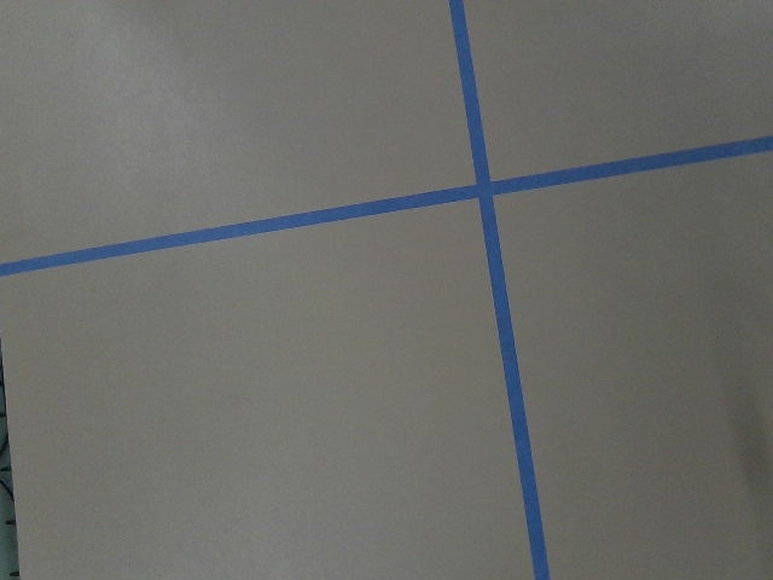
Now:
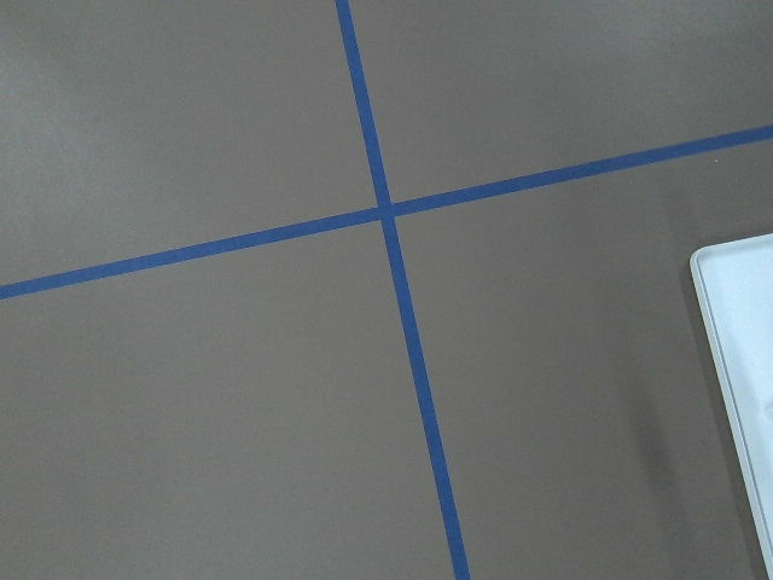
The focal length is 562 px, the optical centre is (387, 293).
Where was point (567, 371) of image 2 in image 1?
[667, 368]
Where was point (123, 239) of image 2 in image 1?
[223, 206]
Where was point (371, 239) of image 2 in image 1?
[467, 217]
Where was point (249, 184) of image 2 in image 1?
[347, 156]
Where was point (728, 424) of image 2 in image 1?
out of view
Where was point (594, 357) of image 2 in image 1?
[700, 355]
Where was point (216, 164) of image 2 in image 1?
[315, 135]
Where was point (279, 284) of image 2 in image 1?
[372, 259]
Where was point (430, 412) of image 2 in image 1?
[518, 399]
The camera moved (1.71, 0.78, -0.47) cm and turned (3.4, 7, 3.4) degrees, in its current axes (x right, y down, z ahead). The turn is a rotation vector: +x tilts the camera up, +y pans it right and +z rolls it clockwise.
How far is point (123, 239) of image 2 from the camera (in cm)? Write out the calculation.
Same point in image 1: (223, 206)
Lens distortion: small
Without the rotation = (223, 206) rotated by (-3.4, -7, -3.4) degrees = (143, 249)
Disparity in x = 143 - 123 = 20 px
Pixels from centre = 143 - 387 = -244 px
Depth = (focal length * move right - pixels from centre * move ahead) / disparity = (562 * 1.71 - (-244) * (-0.47)) / 20 = (961.02 - 114.68) / 20 = 846.34 / 20 = 42.3 cm
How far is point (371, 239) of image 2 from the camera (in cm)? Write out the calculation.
Same point in image 1: (467, 217)
Lens distortion: small
Without the rotation = (467, 217) rotated by (-3.4, -7, -3.4) degrees = (394, 249)
Disparity in x = 394 - 371 = 23 px
Pixels from centre = 394 - 387 = 7 px
Depth = (focal length * move right - pixels from centre * move ahead) / disparity = (562 * 1.71 - 7 * (-0.47)) / 23 = (961.02 - (-3.29)) / 23 = 964.31 / 23 = 41.9 cm
